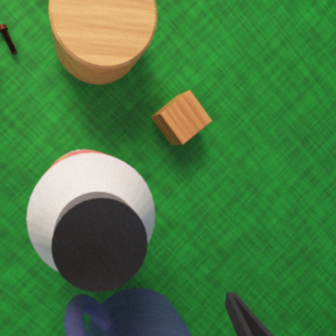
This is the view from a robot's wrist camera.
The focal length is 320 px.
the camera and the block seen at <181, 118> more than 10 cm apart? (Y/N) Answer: Y.
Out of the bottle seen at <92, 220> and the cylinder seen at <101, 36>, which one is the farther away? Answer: The cylinder.
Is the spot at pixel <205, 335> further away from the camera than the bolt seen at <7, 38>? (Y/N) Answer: Y.
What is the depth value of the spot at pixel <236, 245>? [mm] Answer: Approx. 247 mm.
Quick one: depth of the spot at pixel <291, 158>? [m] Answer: Approx. 0.254 m.
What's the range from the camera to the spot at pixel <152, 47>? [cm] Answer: Approx. 21.6 cm.
